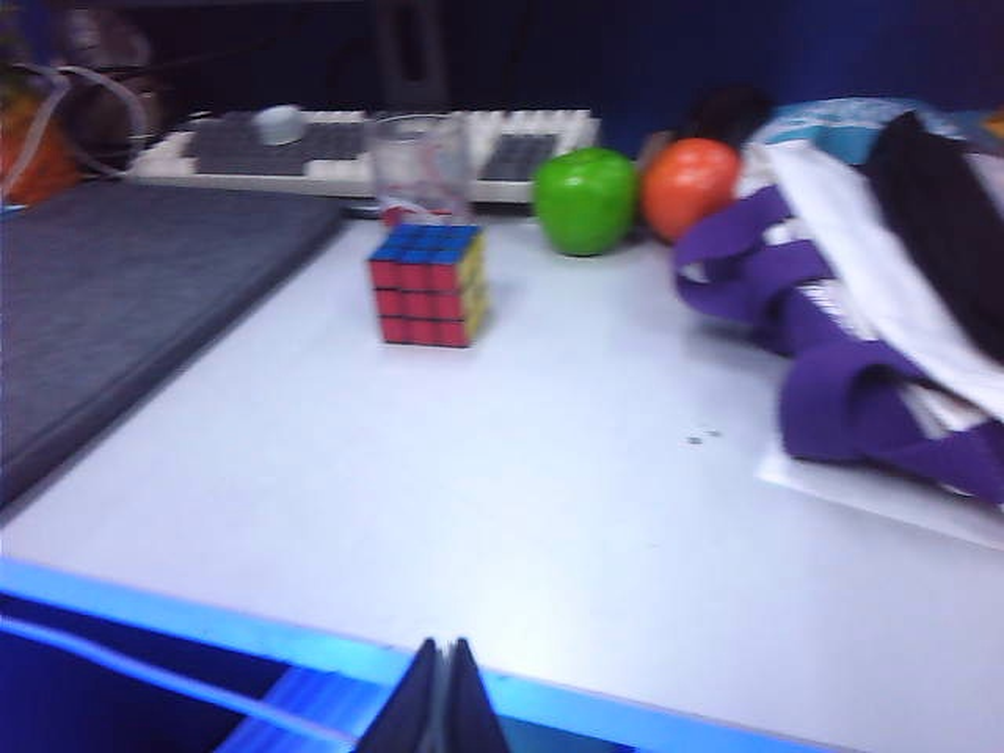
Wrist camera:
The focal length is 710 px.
Is a finger opening of 10 centimetres wide enough for the cube at pixel (427,270)?
A. No B. Yes
B.
Would the gripper, opening to 4 centimetres, be wide enough for the apple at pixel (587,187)?
A. Yes B. No
B.
Relative to the cube at pixel (427,270), is the apple on the left or the right in the image?
A. left B. right
B.
